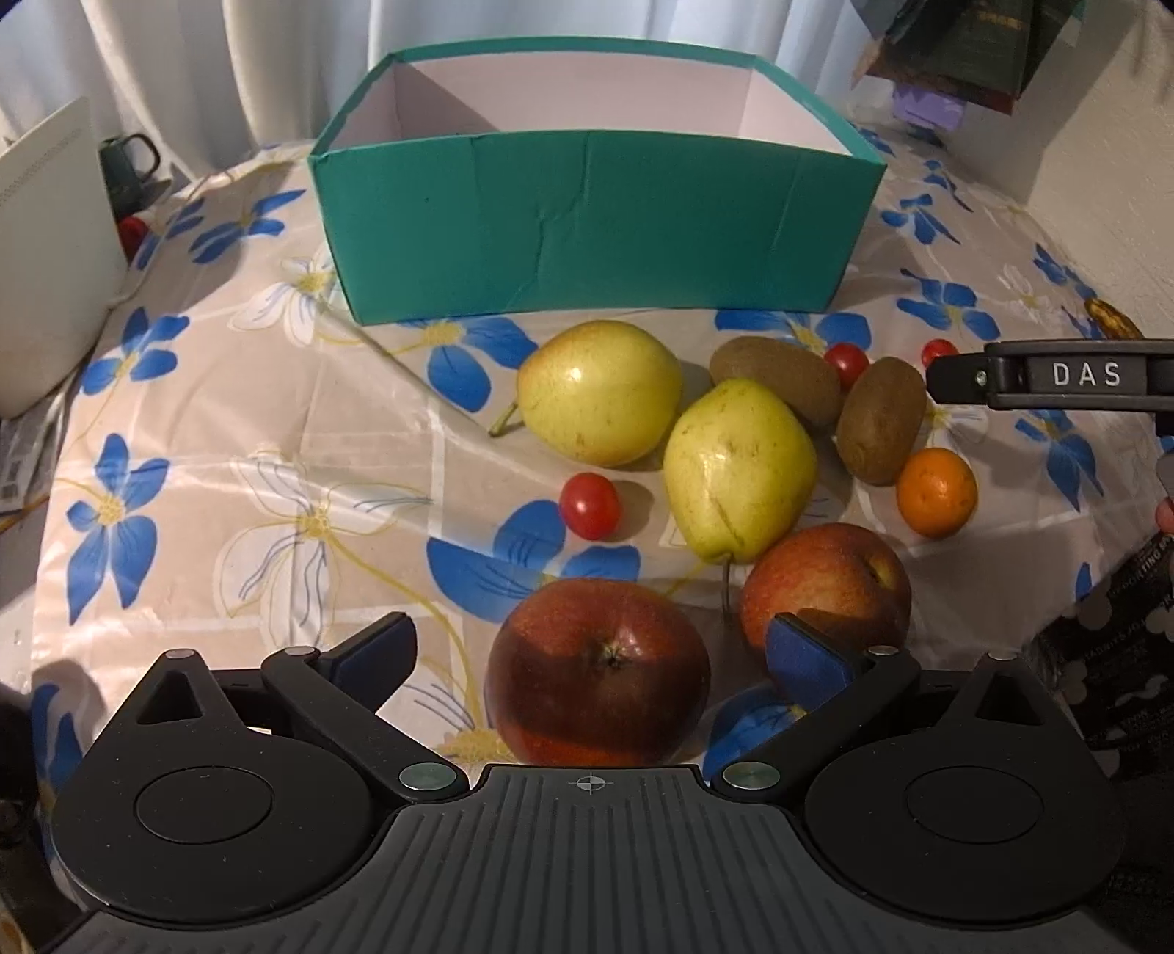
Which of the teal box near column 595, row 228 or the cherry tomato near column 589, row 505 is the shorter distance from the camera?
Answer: the cherry tomato
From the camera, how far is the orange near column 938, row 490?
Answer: about 21.2 centimetres
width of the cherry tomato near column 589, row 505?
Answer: about 2.6 centimetres
